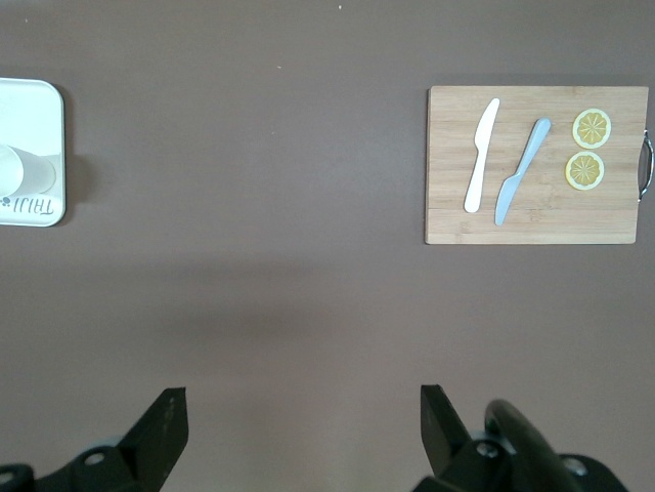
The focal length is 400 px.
Camera-to-pixel <187, 193> range?
Answer: 62.0 cm
Camera-to-pixel <521, 162> range?
Answer: 59.8 cm
Find the distance between pixel <377, 116> and the camera.
Answer: 60.8 cm
Find the real distance, not the image one, between pixel <521, 162> and pixel <184, 236>.
Answer: 53.4 cm
Could you work out the distance between pixel <187, 193> and pixel <246, 228>?
Answer: 10.6 cm
From where this photo was taken, how far away is pixel <184, 236>?
Answer: 62.7 cm
